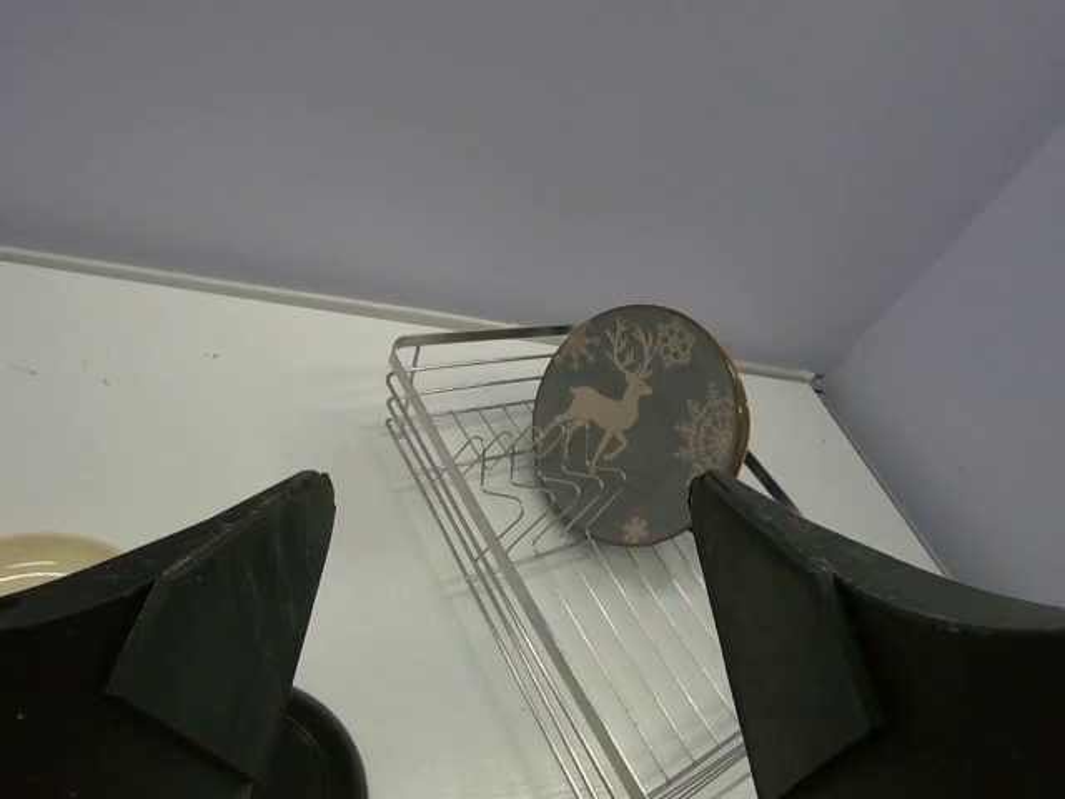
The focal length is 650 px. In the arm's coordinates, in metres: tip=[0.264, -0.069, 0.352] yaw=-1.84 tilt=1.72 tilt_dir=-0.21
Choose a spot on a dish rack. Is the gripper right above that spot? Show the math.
Dish rack: at (604, 633)
Going straight down, the gripper lands: below the picture
Offset right in the picture ≈ 0.206 m
Offset up in the picture ≈ 0.179 m
Picture right, in the arm's axes = (cos(yaw), sin(yaw)) = (cos(-1.84), sin(-1.84)) = (-0.266, -0.964)
Picture up, in the arm's axes = (-sin(yaw), cos(yaw)) = (0.964, -0.266)
Move = offset right * picture right + offset up * picture up = 0.206 * (-0.266, -0.964) + 0.179 * (0.964, -0.266) = (0.118, -0.246) m
New position = tip + move = (0.264, -0.069) + (0.118, -0.246) = (0.382, -0.315) m
Distance to move = sqrt(0.118^2 + (-0.246)^2) = 0.273 m
Lined up (within 0.02 m)? 0.273 >= 0.02, so no
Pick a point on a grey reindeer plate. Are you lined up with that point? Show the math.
Grey reindeer plate: at (641, 400)
Going straight down, the gripper lands: below the picture
Offset right in the picture ≈ 0.191 m
Offset up in the picture ≈ 0.331 m
Picture right, in the arm's axes = (cos(yaw), sin(yaw)) = (cos(-1.84), sin(-1.84)) = (-0.266, -0.964)
Picture up, in the arm's axes = (-sin(yaw), cos(yaw)) = (0.964, -0.266)
Move = offset right * picture right + offset up * picture up = 0.191 * (-0.266, -0.964) + 0.331 * (0.964, -0.266) = (0.268, -0.272) m
New position = tip + move = (0.264, -0.069) + (0.268, -0.272) = (0.532, -0.341) m
Distance to move = sqrt(0.268^2 + (-0.272)^2) = 0.382 m
Lined up (within 0.02 m)? 0.382 >= 0.02, so no
